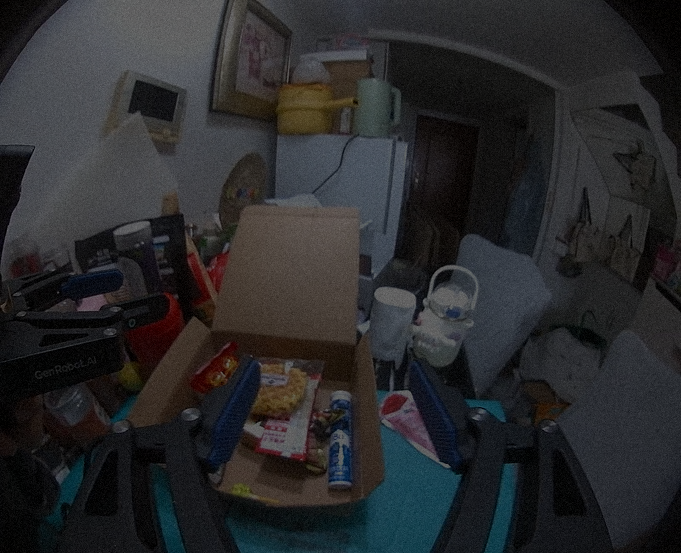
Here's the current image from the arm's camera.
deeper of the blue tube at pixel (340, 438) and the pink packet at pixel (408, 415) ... pink packet
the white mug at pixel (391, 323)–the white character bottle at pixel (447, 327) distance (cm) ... 10
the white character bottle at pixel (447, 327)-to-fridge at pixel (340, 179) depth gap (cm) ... 49
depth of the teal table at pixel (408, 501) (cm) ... 24
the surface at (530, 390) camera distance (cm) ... 105
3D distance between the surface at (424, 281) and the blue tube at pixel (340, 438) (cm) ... 50
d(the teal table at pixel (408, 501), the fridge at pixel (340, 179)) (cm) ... 96
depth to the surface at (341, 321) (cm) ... 39
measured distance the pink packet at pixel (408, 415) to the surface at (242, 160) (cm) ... 65
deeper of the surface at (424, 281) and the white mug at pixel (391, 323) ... surface at (424, 281)
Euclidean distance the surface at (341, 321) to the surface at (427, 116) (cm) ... 371
